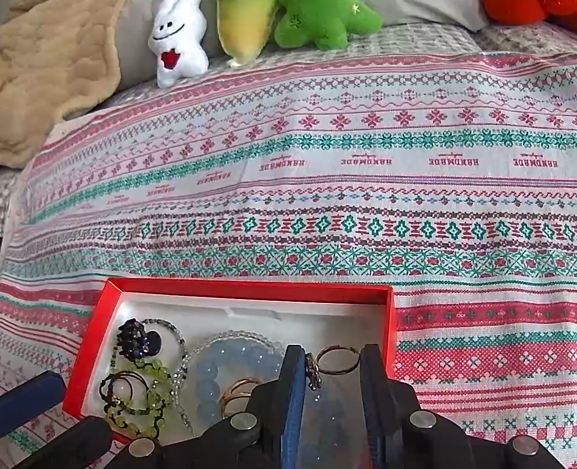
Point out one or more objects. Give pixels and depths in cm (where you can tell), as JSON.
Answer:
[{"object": "thin ring", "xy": [338, 360]}, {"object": "beige blanket", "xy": [36, 63]}, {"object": "patterned bedspread", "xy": [455, 207], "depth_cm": 22.2}]

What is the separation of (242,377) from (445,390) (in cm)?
10.4

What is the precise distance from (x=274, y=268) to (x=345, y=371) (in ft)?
0.318

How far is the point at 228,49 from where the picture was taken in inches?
20.00

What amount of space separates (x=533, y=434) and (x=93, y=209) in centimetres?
46.7

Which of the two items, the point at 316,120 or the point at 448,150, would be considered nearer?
the point at 448,150

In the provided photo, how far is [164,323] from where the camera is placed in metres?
0.188

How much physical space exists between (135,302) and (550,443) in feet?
0.818

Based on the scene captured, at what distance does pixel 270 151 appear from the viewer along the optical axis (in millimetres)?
301

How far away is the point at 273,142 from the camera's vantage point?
306 millimetres

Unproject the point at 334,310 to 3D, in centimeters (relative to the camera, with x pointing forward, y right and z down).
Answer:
(15.3, 2.1, 3.5)

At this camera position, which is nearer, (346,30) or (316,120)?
(316,120)

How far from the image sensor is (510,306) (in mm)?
155

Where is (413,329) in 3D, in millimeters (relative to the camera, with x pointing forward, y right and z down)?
(174, 69, 52)

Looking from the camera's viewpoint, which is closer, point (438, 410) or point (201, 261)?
point (438, 410)

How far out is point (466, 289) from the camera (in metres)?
0.173

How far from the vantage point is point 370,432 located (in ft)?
0.254

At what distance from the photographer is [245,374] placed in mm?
149
